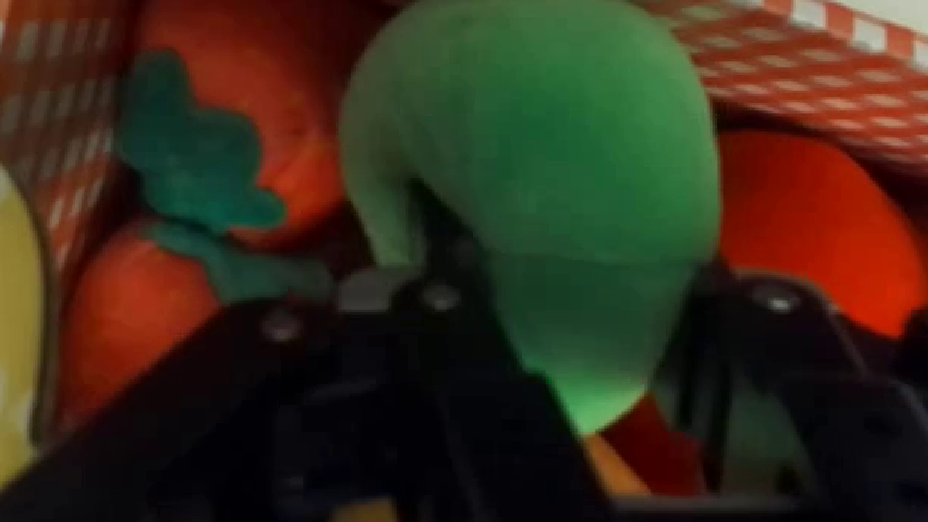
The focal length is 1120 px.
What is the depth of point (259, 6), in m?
0.19
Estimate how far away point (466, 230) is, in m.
0.14
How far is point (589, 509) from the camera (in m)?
0.09
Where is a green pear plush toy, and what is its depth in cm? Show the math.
Pixel: (527, 105)
Endpoints: (382, 29), (688, 284)
Size in pixels = sqrt((688 - 382)^2 + (284 - 29)^2) = 398 px
True size ≈ 5.5 cm
Distance = focal length * true size / size in pixels = 1120 * 5.5 / 398 = 15.5 cm
